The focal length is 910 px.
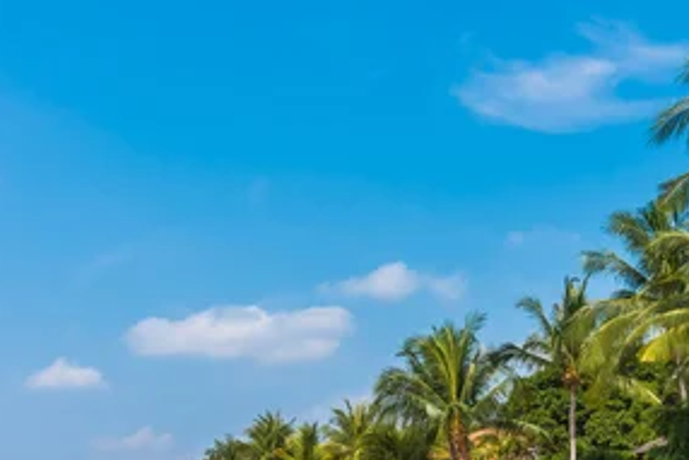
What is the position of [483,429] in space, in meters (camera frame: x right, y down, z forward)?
(4.68, 6.78, 30.18)

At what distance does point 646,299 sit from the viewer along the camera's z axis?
2406 cm

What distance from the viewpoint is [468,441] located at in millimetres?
29767

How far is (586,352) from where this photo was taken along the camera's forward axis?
25750mm

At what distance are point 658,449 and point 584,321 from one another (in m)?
4.49

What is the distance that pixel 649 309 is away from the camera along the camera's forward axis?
22131 millimetres

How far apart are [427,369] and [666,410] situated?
9116mm

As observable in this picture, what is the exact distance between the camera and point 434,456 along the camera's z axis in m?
31.6

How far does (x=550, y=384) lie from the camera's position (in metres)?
34.5

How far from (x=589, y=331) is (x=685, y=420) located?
5367mm

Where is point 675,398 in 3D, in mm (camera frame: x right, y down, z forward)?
(11933, 6067, 31471)

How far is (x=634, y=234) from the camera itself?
2749cm

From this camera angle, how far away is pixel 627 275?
90.2 feet

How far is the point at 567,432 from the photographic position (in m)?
33.0

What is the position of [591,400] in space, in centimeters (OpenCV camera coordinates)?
(742, 514, 2654)
